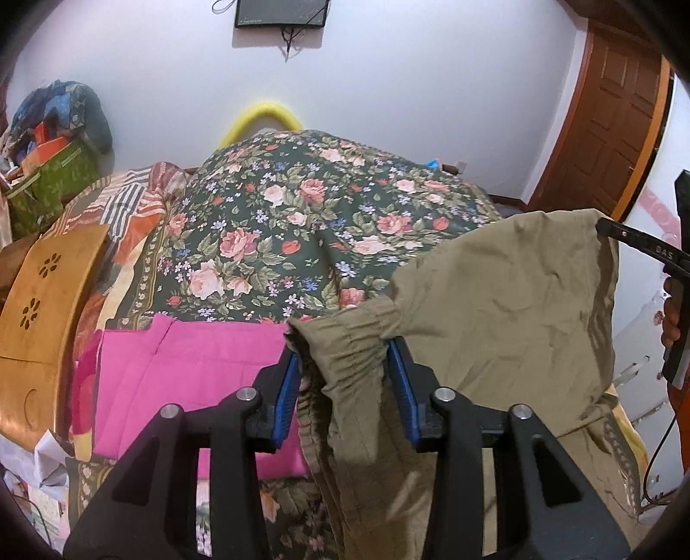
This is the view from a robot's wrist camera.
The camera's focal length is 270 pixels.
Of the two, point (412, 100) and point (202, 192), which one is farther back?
point (412, 100)
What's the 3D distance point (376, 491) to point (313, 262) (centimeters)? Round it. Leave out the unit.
30
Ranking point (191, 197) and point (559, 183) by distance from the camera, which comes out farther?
point (559, 183)
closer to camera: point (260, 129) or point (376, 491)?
point (376, 491)
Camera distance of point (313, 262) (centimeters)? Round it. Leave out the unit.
36
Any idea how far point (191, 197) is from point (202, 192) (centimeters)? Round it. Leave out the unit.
3
